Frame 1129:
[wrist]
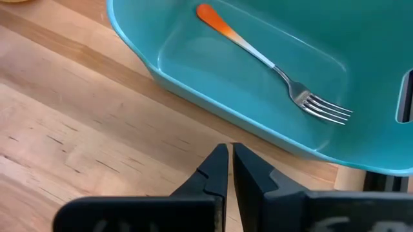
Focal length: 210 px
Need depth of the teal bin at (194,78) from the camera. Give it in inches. 7
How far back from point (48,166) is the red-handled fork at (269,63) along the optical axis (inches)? 2
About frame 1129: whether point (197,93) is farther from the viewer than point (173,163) No
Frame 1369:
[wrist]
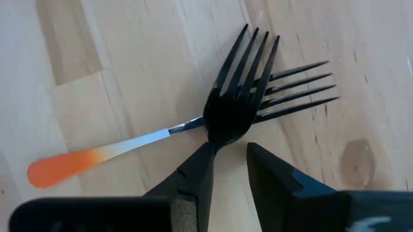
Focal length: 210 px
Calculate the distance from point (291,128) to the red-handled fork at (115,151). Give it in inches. 3
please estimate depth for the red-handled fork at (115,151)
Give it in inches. 3
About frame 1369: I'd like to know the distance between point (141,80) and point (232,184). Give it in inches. 2
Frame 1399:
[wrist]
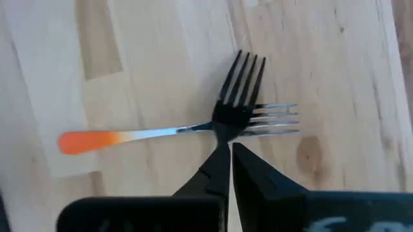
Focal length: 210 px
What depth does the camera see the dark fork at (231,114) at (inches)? 5
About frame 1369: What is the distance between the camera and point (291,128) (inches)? 3
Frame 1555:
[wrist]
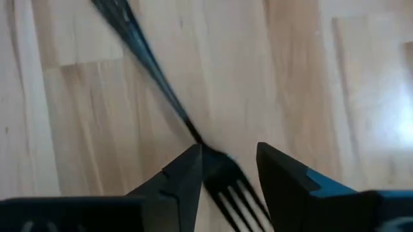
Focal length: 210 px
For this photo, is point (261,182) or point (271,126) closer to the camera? point (261,182)
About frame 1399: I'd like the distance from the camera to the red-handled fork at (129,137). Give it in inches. 6
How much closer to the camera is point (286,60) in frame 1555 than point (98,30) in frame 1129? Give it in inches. 3
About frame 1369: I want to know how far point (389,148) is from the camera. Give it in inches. 3
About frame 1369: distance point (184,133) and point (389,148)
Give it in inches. 3
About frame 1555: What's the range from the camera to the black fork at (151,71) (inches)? 5
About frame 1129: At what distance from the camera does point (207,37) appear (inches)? 8
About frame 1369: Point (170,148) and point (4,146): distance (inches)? 3
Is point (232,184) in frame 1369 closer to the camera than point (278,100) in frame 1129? Yes
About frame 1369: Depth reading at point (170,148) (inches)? 3
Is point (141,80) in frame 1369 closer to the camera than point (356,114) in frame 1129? Yes
